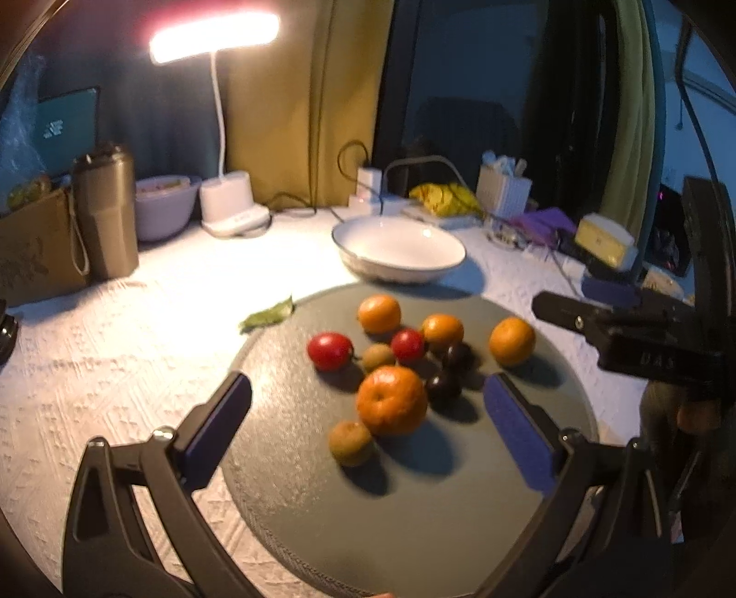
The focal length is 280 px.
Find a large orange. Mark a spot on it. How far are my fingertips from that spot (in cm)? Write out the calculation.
Where the fingertips would meet: at (365, 370), depth ≈ 13.1 cm
Large orange: at (392, 400), depth ≈ 15.1 cm
Ahead = object depth - fingertip depth = 15.1 - 13.1 = 2.0 cm
Right of the fingertips ≈ 1.5 cm
Down from the fingertips ≈ 2.3 cm
Straight-line distance = √(ahead² + right² + down²) = √(2.0² + 1.5² + 2.3²) = 3.4 cm
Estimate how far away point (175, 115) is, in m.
0.317
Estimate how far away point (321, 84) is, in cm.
36.6
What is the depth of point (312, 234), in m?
0.412
